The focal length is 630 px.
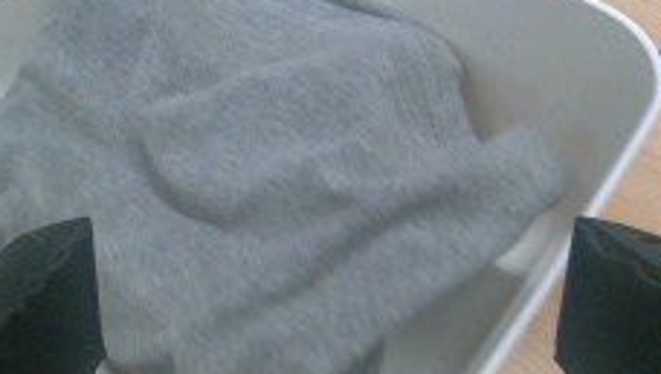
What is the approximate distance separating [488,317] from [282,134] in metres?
0.114

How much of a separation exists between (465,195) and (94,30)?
0.172m

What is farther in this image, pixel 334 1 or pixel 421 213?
pixel 334 1

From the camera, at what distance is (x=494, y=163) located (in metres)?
0.208

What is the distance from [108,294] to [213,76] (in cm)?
9.7

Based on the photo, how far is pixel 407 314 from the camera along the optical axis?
18.7 centimetres

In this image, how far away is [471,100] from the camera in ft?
0.904

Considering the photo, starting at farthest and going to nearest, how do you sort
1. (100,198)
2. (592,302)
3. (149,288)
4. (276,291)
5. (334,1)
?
(334,1) > (100,198) > (149,288) > (276,291) > (592,302)

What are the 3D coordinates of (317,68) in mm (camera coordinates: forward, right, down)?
(238, -5, -44)

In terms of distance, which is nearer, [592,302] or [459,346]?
[592,302]

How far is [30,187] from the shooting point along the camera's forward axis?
0.253 m

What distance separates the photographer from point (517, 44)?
25.1 centimetres

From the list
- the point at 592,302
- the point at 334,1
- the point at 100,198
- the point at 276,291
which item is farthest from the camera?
the point at 334,1

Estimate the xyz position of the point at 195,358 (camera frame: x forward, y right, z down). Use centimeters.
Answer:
(19.6, -4.3, 5.5)

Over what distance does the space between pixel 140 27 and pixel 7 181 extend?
87mm

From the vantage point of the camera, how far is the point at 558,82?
0.245 metres

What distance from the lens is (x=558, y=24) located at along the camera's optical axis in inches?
9.28

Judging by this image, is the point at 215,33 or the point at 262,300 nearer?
the point at 262,300

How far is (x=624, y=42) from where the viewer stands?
0.720 feet

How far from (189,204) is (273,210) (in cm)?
4.3

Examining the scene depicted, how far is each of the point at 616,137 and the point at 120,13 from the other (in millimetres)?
196

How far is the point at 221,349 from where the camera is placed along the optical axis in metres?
0.195

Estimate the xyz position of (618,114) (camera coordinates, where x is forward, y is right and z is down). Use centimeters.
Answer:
(22.6, 9.8, -2.5)
